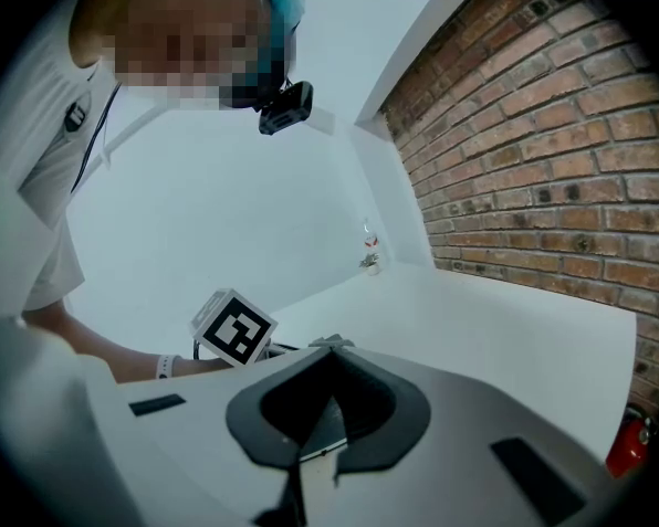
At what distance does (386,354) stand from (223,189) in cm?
91.3

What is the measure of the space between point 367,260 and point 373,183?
339 millimetres

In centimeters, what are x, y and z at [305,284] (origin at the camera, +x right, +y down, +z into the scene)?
(-11.3, 10.0, 78.6)

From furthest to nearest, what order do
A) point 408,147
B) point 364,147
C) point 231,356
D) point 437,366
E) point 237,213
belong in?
point 237,213, point 364,147, point 408,147, point 437,366, point 231,356

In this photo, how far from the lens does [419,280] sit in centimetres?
46.5

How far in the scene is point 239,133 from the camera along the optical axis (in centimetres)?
68.1

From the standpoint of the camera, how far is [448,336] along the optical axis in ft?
0.761

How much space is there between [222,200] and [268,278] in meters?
0.444

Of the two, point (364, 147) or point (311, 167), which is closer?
point (364, 147)

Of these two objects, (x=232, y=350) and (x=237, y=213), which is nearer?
(x=232, y=350)

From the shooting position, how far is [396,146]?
65.9 centimetres

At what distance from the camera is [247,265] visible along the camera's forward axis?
2.434 feet

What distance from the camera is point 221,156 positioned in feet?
2.232

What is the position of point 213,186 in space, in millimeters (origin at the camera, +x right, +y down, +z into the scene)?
(-569, -383, 689)

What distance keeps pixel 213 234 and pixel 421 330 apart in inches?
34.91

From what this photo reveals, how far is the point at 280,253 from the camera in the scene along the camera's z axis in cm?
76.0

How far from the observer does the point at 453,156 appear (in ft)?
1.412

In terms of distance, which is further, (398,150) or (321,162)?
(321,162)

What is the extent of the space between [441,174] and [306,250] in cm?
64.7

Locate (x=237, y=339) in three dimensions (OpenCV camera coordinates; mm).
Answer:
(-94, 78, 149)

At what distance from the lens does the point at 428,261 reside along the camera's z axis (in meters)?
0.756

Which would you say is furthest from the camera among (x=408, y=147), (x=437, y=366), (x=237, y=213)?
(x=237, y=213)

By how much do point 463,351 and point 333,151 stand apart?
920mm
